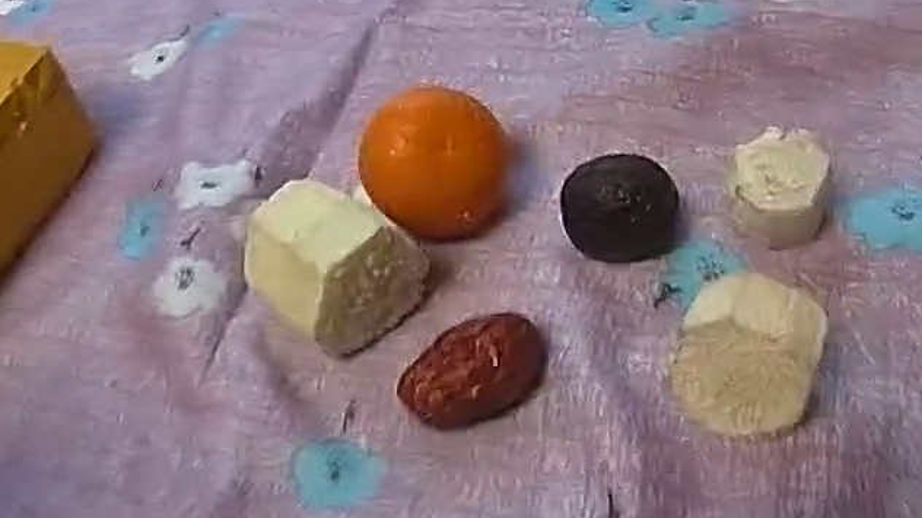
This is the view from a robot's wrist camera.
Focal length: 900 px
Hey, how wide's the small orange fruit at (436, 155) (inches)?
1.4
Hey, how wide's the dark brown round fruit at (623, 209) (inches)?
1.0
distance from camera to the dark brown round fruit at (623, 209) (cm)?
18.7
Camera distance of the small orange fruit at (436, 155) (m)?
0.195
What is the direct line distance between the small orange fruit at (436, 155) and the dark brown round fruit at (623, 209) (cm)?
4.3
